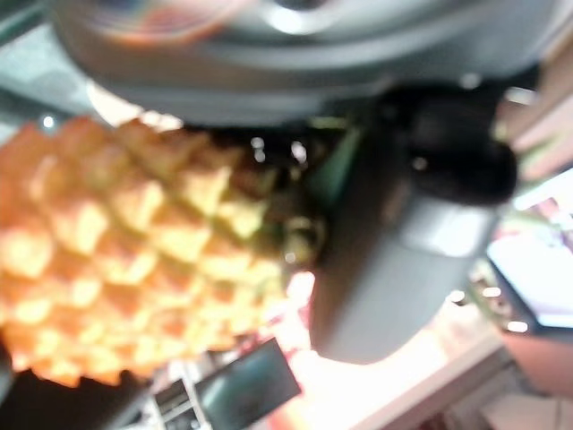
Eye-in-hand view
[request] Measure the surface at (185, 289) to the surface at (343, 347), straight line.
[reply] Best guess: 5.5 centimeters.
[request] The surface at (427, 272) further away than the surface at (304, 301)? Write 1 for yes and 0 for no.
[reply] 0
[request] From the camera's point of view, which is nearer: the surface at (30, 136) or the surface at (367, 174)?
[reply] The surface at (367, 174) is closer.
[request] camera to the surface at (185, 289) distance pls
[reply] Its depth is about 8.8 centimeters.
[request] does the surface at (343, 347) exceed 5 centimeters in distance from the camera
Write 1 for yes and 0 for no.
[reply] 1
